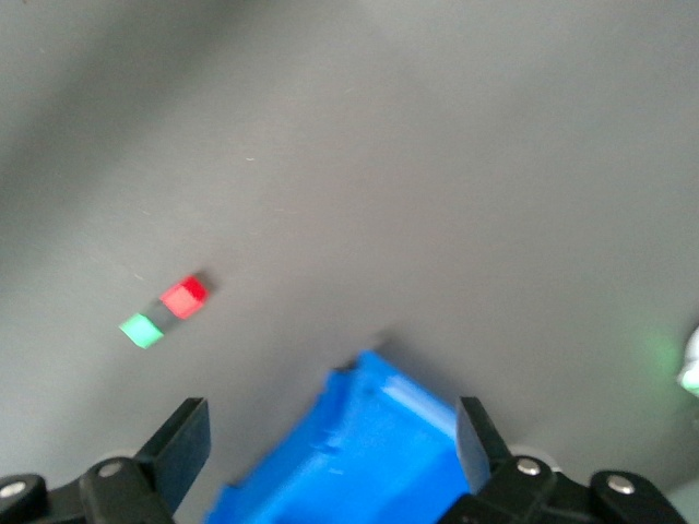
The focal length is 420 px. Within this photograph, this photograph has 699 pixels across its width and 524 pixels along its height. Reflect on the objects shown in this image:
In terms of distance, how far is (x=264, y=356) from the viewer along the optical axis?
0.593 meters

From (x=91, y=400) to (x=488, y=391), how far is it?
57.4 cm

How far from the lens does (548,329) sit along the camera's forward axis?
2.007 feet

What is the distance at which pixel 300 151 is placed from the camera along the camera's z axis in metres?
0.511

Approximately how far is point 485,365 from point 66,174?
2.006 ft

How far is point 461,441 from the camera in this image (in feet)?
0.462

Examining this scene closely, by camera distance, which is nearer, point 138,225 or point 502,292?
point 138,225

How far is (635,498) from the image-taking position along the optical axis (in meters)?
0.090

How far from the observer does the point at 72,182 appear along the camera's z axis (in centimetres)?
50.7

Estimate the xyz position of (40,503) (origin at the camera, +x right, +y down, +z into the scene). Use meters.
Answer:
(-0.072, 0.056, 0.098)

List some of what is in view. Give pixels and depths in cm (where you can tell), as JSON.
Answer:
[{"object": "red cube", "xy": [184, 295], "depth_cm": 51.7}, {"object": "green cube", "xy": [143, 330]}]

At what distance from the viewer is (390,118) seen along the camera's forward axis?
0.506m

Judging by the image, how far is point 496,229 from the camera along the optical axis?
559 millimetres

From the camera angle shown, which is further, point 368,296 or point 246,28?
point 368,296

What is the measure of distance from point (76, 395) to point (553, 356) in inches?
26.97

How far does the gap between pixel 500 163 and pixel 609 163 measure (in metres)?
0.146

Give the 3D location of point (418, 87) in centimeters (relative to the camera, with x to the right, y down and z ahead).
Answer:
(7.9, -20.8, 49.8)

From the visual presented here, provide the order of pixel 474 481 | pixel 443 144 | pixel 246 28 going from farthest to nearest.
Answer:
pixel 443 144 → pixel 246 28 → pixel 474 481
